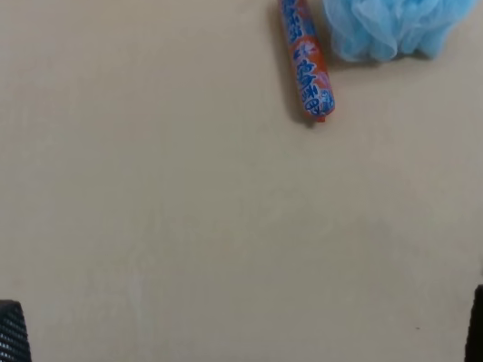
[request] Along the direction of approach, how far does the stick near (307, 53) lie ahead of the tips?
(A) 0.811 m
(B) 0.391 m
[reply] B
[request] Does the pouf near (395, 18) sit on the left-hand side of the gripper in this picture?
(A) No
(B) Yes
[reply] A
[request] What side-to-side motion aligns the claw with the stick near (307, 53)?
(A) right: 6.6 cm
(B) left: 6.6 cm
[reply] A
